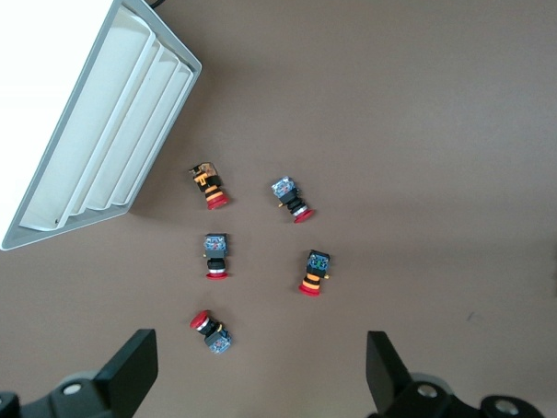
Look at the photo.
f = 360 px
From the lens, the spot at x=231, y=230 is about 632 mm away.
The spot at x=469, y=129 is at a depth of 597 mm.
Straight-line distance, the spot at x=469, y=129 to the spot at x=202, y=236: 496 mm.
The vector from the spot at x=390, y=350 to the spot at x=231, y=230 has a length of 518 mm.
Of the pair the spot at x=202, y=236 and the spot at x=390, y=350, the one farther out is the spot at x=202, y=236.
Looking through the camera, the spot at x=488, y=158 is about 603 mm away.
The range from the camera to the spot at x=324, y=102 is 598 mm.
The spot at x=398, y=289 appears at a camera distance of 639 mm.
